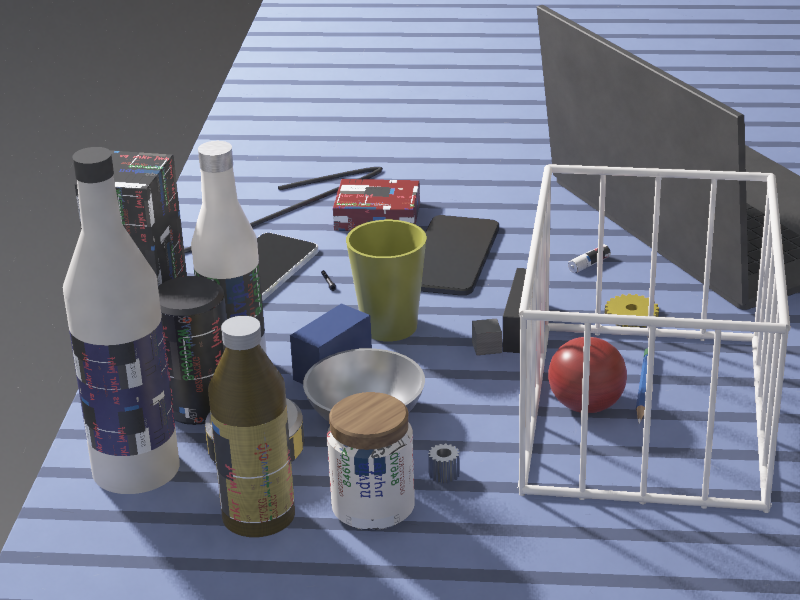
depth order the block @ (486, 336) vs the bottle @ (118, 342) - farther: block
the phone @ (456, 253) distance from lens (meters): 1.71
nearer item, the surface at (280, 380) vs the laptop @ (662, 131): surface at (280, 380)
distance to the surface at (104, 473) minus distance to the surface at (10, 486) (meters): -1.04
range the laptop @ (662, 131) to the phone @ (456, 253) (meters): 0.25
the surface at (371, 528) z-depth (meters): 1.32
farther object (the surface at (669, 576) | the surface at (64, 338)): surface at (64, 338)
